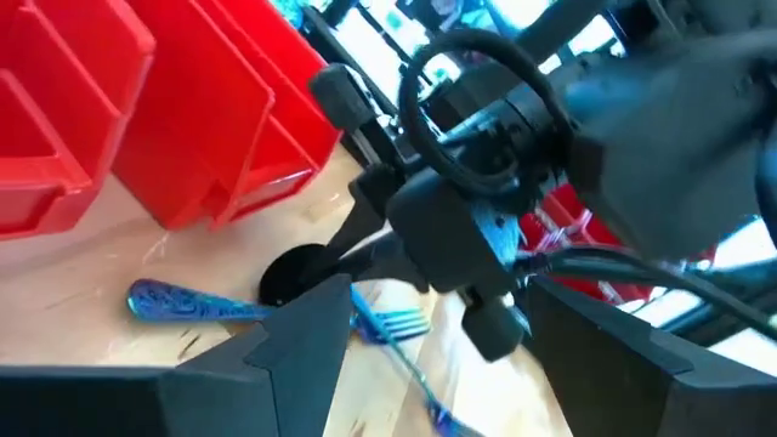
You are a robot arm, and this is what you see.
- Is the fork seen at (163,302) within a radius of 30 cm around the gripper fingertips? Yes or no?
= yes
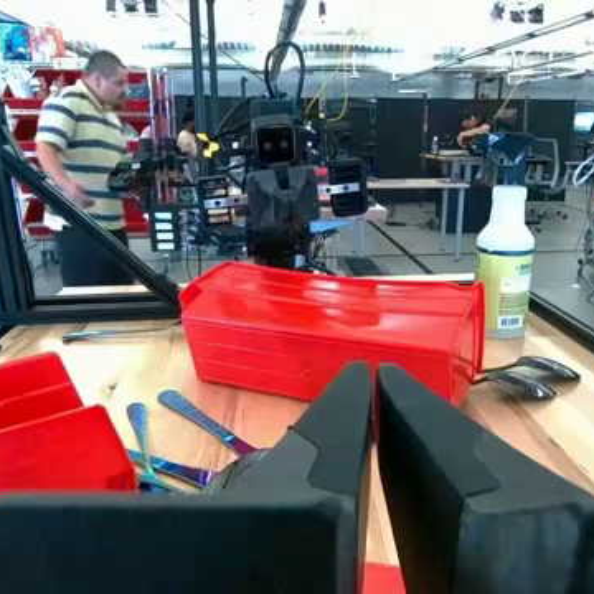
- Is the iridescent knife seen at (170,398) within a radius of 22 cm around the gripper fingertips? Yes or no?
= no
